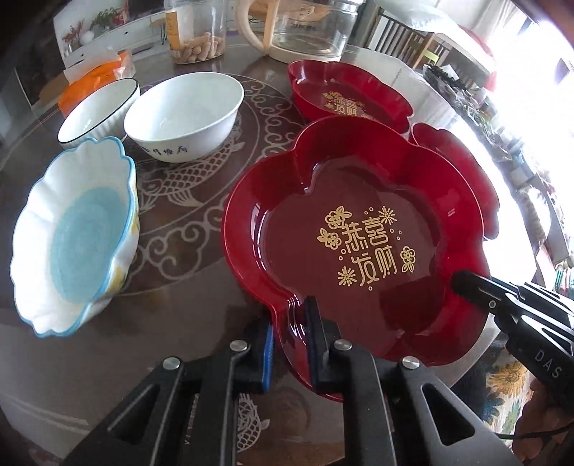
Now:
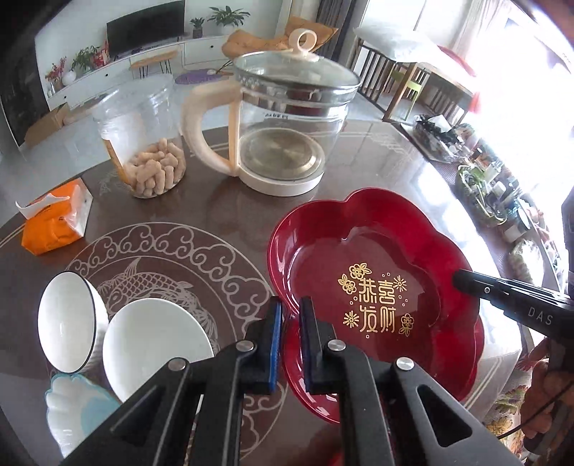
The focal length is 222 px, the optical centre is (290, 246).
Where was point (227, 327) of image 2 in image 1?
[252, 119]
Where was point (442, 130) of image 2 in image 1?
[449, 75]
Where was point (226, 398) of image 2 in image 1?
on the gripper
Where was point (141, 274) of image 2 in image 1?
hidden
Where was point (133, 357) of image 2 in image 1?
[154, 122]
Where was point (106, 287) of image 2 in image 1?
hidden
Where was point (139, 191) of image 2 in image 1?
[185, 56]
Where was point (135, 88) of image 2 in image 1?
out of view
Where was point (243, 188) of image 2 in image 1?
[273, 61]
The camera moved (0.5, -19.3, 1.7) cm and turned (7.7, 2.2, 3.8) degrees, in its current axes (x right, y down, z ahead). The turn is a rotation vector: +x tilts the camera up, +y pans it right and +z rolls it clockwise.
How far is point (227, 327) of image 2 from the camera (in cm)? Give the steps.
In image 1: (252, 119)
Lens distortion: too large to triangulate
Depth ~ 21.3 cm
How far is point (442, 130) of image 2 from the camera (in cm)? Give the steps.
In image 1: (449, 75)
Lens distortion: too large to triangulate
Depth ~ 53.5 cm
